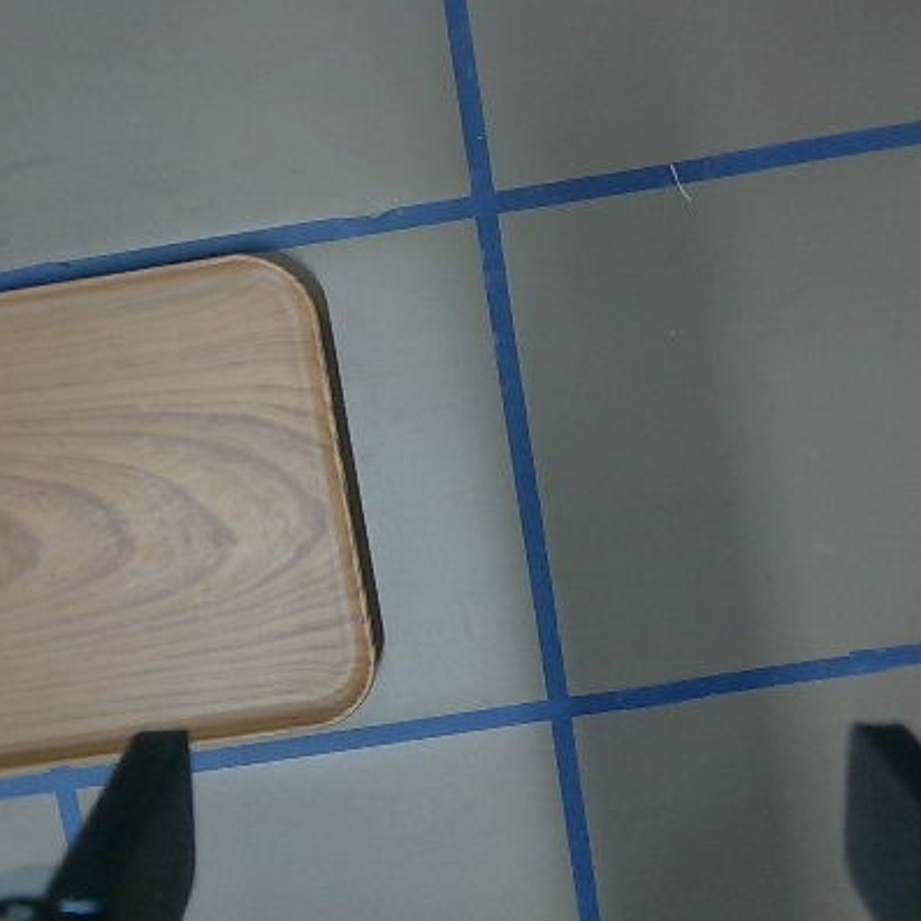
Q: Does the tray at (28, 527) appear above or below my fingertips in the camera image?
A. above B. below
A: A
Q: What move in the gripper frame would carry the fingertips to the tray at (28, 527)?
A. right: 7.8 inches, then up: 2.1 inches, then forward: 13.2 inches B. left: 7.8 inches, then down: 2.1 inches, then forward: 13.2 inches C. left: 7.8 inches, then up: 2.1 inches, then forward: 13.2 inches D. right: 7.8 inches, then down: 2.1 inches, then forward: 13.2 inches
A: B
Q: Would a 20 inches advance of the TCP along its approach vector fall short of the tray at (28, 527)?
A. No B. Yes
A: A
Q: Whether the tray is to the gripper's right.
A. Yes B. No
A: B
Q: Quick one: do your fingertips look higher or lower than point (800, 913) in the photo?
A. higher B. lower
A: A
